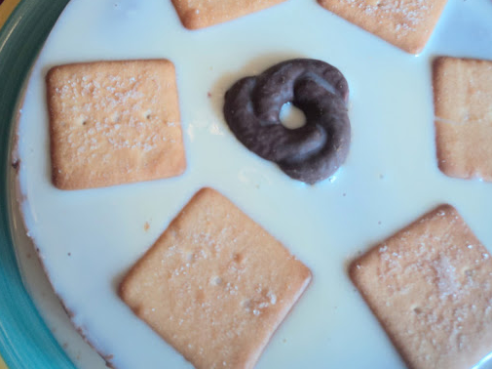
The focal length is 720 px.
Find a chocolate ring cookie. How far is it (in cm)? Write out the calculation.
Location: (308, 97)
Opposite edges: (234, 84), (348, 148)
Apparent size = sqrt((348 - 234)**2 + (148 - 84)**2) = 131 px
True size ~ 4.9 cm
Distance from the camera = focal length * true size / apparent size = 720 * 4.9 / 131 = 26.9 cm
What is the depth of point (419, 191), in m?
0.273
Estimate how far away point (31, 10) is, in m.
0.313
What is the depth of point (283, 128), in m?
0.269
